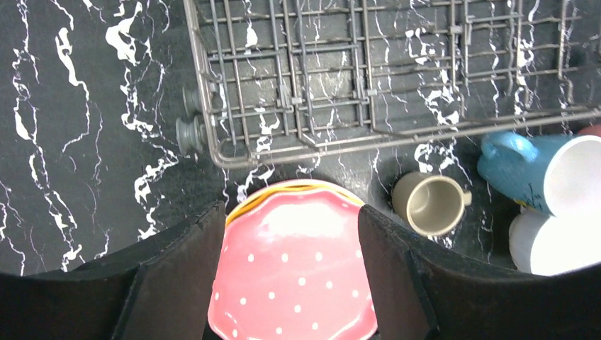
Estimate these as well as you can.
As viewed by the camera, the dish rack @ (339, 77) sits, relative to the gripper fingers, on the right.
For the dish rack @ (339, 77) to end up where the pink plate @ (290, 287) is, the camera-frame move is 5.2 centimetres left, 22.3 centimetres down and 1.5 centimetres back.
